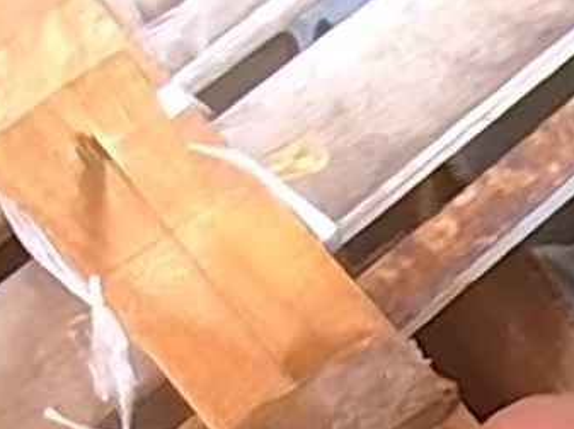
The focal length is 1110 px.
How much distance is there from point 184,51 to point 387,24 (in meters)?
0.071

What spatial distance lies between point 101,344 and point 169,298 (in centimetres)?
2.4

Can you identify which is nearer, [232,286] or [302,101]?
[232,286]

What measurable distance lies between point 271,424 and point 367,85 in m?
0.129

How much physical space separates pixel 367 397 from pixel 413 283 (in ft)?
0.198

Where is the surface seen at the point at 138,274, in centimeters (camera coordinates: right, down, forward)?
(-4.4, 1.8, 33.2)

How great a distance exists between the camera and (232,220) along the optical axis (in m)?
0.334

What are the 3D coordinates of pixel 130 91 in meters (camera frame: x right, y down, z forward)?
(-0.036, -0.029, 0.258)

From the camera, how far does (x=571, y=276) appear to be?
694 mm

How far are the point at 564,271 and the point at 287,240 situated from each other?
16.03 inches

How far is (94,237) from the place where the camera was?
0.306m

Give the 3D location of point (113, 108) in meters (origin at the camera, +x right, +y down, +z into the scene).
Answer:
(-0.040, -0.025, 0.260)

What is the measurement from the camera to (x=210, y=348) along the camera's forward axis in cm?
32.3

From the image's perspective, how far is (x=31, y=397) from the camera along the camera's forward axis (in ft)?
1.146

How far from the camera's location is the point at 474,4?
1.269 feet

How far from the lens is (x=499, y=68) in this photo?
37.3 cm

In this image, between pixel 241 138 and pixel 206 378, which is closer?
pixel 206 378

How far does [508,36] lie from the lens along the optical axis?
37.9cm

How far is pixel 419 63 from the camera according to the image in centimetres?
37.9

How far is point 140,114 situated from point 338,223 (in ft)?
0.337

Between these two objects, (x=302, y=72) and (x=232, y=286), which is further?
(x=302, y=72)
